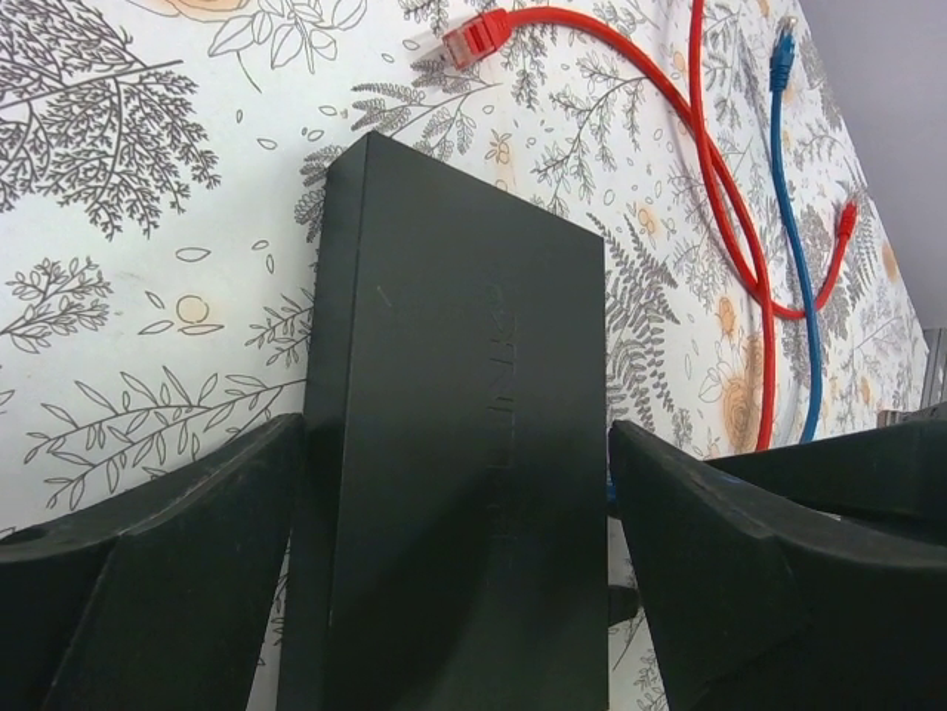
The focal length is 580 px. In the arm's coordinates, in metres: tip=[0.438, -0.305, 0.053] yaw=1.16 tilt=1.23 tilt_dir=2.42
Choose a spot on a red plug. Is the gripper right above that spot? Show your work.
Red plug: pixel (481, 36)
Where the gripper would land: (450, 431)
Offset right in the image ~ 0.017 m
Offset up in the image ~ 0.137 m
Image right, in the arm's axes = (cos(yaw), sin(yaw)) = (cos(1.16), sin(1.16)) = (0.399, 0.917)
Image up, in the arm's axes = (-sin(yaw), cos(yaw)) = (-0.917, 0.399)
Move = offset right * image right + offset up * image up = 0.017 * (0.399, 0.917) + 0.137 * (-0.917, 0.399) = (-0.119, 0.070) m
New position = tip + move = (0.438, -0.305) + (-0.119, 0.070) = (0.319, -0.235) m
Length of the move = sqrt((-0.119)**2 + 0.070**2) = 0.138 m
Lined up (within 0.02 m)? 0.138 >= 0.02, so no
